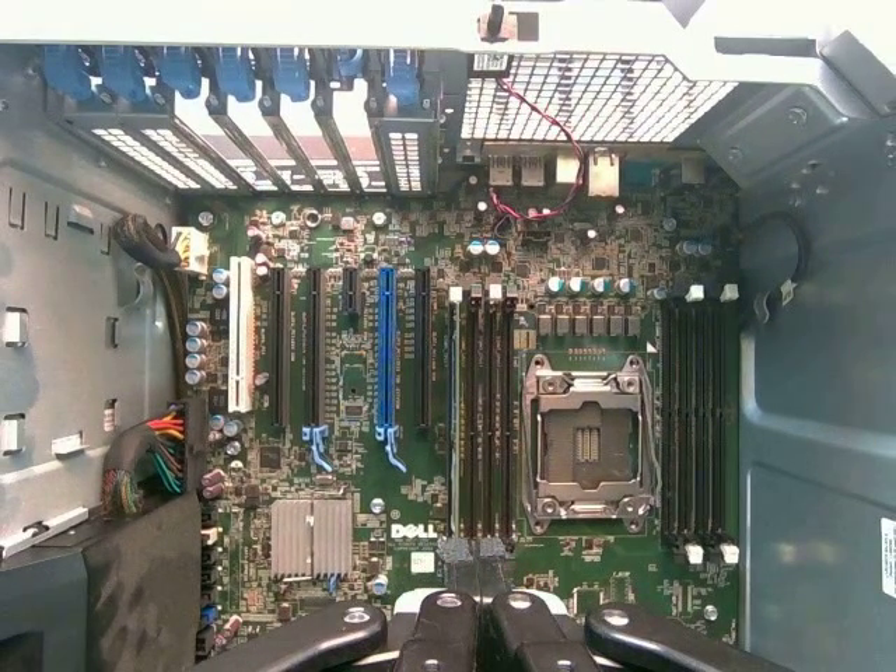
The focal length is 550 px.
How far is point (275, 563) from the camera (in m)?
0.309
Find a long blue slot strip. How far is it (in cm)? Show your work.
Position in the image: (387, 307)
Opposite edges: (380, 269), (391, 462)
Size in the image = √((391 − 380)² + (462 − 269)²) = 193 px
Physical size ≈ 10.9 cm
Depth = focal length × physical size / size in the image = 550 × 10.9 / 193 = 31.1 cm
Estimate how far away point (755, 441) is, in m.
0.314
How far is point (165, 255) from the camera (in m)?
0.270
